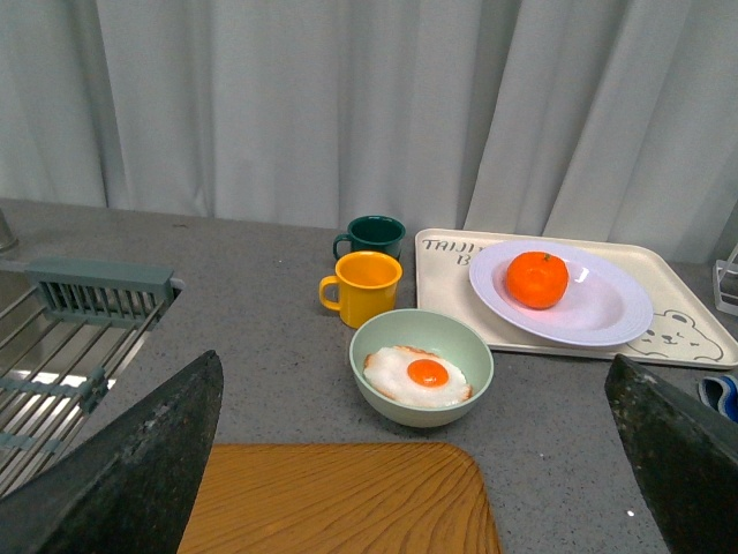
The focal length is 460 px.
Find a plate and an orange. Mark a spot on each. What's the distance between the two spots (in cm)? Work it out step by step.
Plate: pixel (603, 311), depth ≈ 59.7 cm
Orange: pixel (536, 279), depth ≈ 56.1 cm
Offset in the image plane ≈ 10.9 cm
Depth offset = 59.7 - 56.1 = 3.6 cm
Total distance = √(offset in the image plane² + depth offset²) = √(10.9² + 3.6²) = 11.5 cm
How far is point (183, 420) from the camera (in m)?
0.080
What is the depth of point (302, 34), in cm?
59.8
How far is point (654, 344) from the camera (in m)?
0.547
